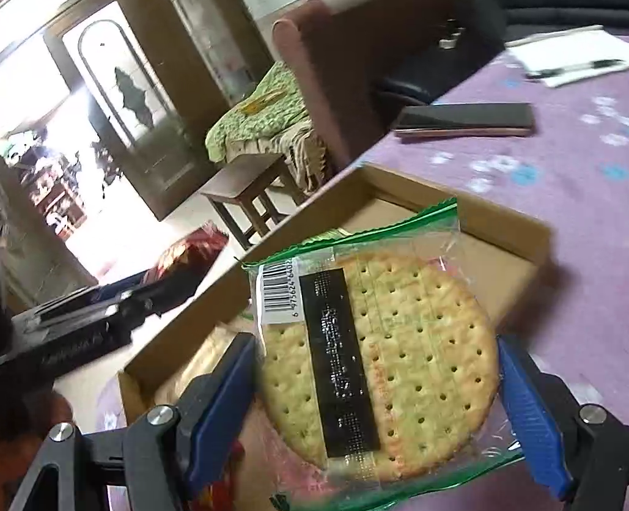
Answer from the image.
- Could you tell me how far apart the spot at column 383, row 279 and the spot at column 545, row 21 really are? No need to be exact.
- approx. 1489 millimeters
- Need the farther of the spot at column 203, row 39 and the spot at column 286, row 430 from the camera.
- the spot at column 203, row 39
- camera to the spot at column 430, row 140 distance pls
No need to be exact.
- approx. 390 millimeters
- In this picture, how far from the camera is the spot at column 453, row 282? No need to be exact.
- approx. 114 millimeters
